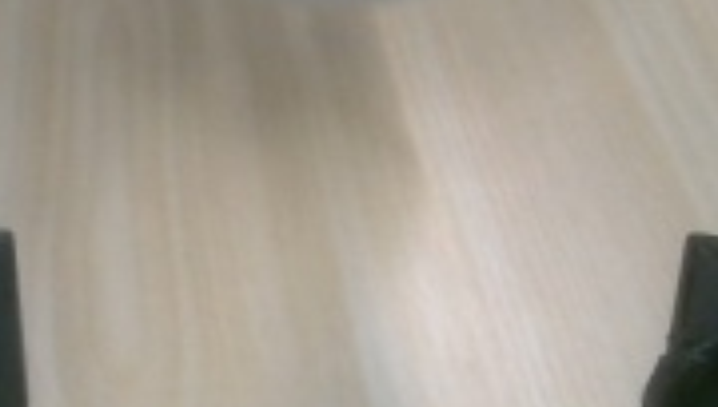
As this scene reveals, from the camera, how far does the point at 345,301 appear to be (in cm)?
18.2

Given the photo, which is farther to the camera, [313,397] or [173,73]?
[173,73]

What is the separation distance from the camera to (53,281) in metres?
0.178

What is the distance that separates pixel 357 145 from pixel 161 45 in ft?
0.188

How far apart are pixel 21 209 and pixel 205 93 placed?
0.052m

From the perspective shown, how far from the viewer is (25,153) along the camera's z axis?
0.640ft

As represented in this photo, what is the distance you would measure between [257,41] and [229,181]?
43 mm

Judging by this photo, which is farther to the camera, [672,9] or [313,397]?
[672,9]

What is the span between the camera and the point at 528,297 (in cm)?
18.6

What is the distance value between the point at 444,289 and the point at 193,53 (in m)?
0.087

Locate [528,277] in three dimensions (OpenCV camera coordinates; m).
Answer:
(0.035, 0.016, 0.188)

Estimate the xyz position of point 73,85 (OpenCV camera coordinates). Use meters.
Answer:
(-0.070, -0.029, 0.207)

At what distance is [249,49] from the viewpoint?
21.8 cm

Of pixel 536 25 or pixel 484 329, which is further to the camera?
pixel 536 25

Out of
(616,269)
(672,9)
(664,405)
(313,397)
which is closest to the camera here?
(664,405)

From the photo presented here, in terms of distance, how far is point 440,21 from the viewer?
8.95 inches

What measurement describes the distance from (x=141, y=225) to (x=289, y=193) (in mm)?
34

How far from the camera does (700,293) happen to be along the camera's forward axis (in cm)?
9.7

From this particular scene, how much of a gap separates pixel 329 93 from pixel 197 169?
38 mm

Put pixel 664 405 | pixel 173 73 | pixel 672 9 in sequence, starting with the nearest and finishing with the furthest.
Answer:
pixel 664 405
pixel 173 73
pixel 672 9

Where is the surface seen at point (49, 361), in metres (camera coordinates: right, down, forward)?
(-0.062, 0.032, 0.169)

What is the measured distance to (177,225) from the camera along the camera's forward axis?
0.188m

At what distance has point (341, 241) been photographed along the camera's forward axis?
7.45 inches
